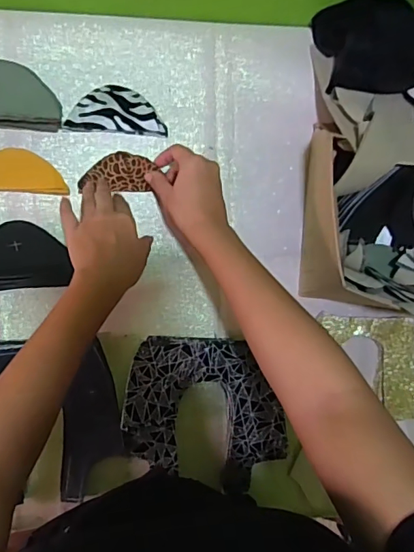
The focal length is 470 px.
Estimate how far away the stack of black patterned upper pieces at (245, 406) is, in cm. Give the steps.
Edges: (121, 413), (284, 414)
True size: about 19.2 cm
Size in pixels = sqrt((284 - 121)^2 + (414 - 413)^2) = 163 px
Distance = focal length * true size / size in pixels = 470 * 19.2 / 163 = 55.4 cm
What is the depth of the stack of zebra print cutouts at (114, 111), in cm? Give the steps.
Edges: (62, 122), (168, 130)
True size: about 12.1 cm
Size in pixels = sqrt((168 - 62)^2 + (130 - 122)^2) = 106 px
Distance = focal length * true size / size in pixels = 470 * 12.1 / 106 = 53.7 cm
